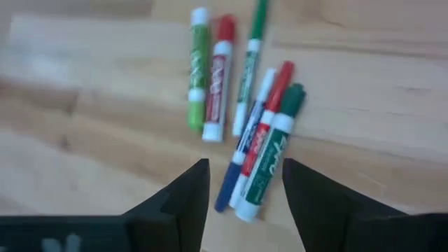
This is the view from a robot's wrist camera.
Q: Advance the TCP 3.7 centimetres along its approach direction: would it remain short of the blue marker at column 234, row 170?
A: yes
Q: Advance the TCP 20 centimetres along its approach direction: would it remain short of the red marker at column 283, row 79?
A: no
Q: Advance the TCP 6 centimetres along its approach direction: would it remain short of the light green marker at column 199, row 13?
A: yes
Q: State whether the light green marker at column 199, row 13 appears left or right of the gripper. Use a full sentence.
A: To reach the light green marker at column 199, row 13, the hand has to go left.
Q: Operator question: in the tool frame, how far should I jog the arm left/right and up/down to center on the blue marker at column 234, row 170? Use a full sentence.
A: The gripper should go 0.3 centimetres to the left and 5.1 centimetres down.
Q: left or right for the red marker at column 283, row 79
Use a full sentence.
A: With the gripper as reference, the red marker at column 283, row 79 sits to the right.
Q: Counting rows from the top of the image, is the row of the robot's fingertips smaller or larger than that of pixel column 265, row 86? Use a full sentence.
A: The row number is larger for the robot's fingertips.
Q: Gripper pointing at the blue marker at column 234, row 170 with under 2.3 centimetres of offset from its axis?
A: no
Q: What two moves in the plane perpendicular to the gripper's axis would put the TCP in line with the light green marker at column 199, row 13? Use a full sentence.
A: It's 3.6 centimetres to the left and 8.2 centimetres up in the gripper's frame.
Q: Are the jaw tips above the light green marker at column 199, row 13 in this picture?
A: No.
